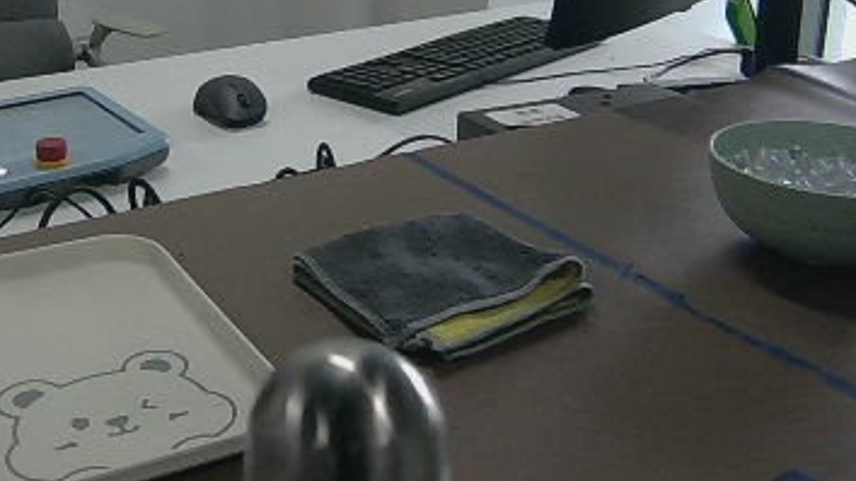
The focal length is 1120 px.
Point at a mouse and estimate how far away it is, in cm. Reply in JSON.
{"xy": [230, 100], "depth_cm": 124.3}
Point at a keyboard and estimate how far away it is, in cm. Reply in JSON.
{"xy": [392, 83], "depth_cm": 132.5}
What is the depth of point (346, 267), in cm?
62.3
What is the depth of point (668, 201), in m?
0.743
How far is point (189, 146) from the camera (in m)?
1.174
